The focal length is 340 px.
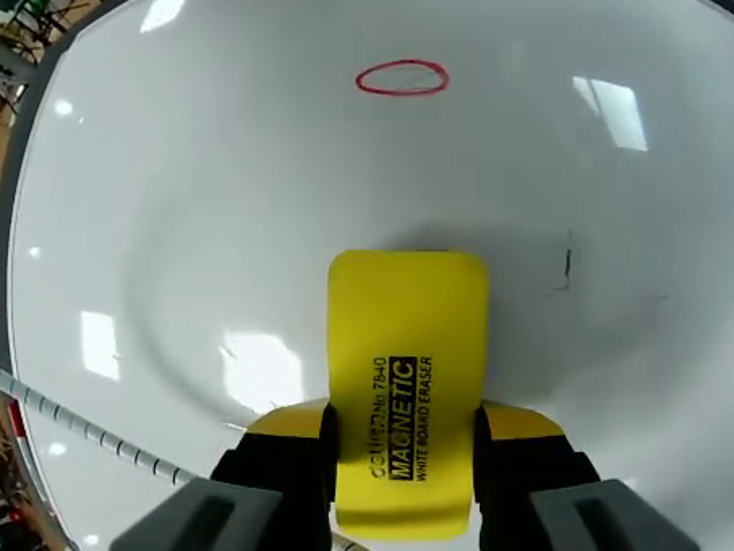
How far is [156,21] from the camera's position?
0.564 ft

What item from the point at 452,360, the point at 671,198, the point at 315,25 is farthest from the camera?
the point at 315,25

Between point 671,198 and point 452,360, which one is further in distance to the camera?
point 671,198

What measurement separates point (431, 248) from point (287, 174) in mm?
71

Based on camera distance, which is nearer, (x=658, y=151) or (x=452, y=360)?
(x=452, y=360)

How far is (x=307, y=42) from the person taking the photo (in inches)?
5.81

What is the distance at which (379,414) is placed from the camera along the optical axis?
0.092 m

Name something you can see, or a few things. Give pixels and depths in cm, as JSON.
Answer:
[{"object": "yellow eraser", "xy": [409, 381], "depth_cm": 9.1}, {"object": "whiteboard", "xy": [187, 153], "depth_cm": 15.5}]

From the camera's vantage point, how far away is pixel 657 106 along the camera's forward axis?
11.6cm

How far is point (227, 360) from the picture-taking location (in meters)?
0.146

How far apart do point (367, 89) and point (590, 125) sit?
10.8 cm

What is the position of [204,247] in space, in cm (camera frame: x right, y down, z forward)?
(-7.8, -1.3, 15.0)

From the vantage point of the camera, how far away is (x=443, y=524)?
3.48 inches

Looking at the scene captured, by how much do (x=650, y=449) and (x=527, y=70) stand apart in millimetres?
203

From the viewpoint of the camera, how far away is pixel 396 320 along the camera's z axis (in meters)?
0.093

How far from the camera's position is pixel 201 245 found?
0.151 metres

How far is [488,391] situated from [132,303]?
0.609 feet

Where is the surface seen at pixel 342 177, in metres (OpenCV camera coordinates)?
(-0.011, -0.041, 0.141)
